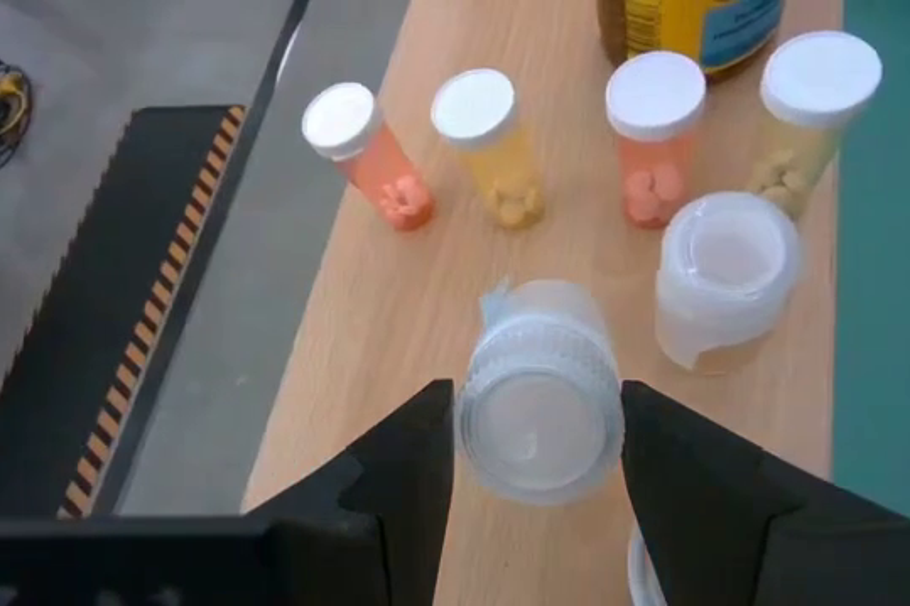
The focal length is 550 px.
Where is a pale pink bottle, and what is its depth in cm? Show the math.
Position in the image: (657, 86)
Edge pixels: (617, 139), (694, 139)
Size in the image = 694 - 617 = 77 px
Physical size ≈ 2.1 cm
Depth = focal length · physical size / size in the image = 550 · 2.1 / 77 = 15.0 cm
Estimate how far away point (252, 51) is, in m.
1.879
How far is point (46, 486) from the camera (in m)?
1.430
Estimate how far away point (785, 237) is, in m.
0.128
